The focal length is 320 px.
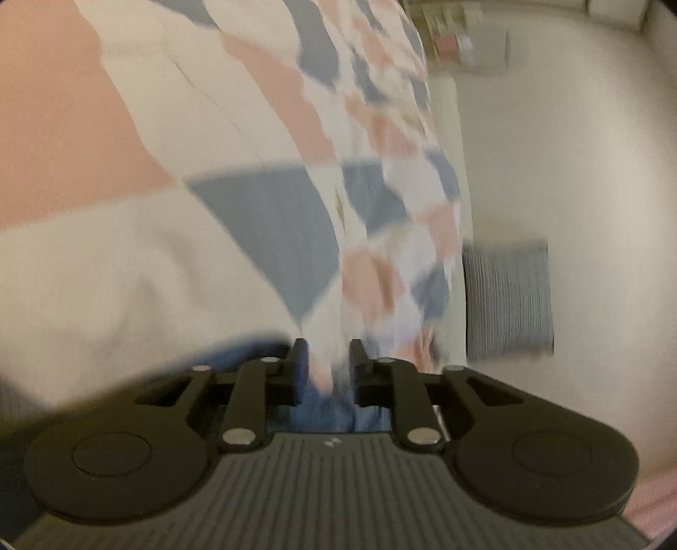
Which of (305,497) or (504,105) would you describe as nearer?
(305,497)

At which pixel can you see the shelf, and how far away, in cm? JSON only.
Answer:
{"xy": [457, 38], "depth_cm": 131.5}

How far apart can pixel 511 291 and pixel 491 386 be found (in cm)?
110.4

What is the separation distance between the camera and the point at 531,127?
1177 millimetres

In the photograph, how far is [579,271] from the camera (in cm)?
103.9

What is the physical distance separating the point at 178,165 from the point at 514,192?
139.2 cm

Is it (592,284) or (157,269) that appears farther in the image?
(592,284)

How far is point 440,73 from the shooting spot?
1.262 metres

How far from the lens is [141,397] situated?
0.229 ft

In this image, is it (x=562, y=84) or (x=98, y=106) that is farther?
(x=562, y=84)

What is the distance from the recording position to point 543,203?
44.30 inches

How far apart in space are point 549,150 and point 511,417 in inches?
62.47

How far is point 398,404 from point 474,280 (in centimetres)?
108.8

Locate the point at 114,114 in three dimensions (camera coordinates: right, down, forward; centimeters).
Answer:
(-8.4, -6.0, 8.5)

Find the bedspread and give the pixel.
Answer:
(254, 147)

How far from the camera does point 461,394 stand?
76 millimetres

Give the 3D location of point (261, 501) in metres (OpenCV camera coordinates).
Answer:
(-0.012, 0.040, 0.042)

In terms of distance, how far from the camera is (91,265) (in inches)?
3.19

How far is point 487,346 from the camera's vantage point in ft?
3.261
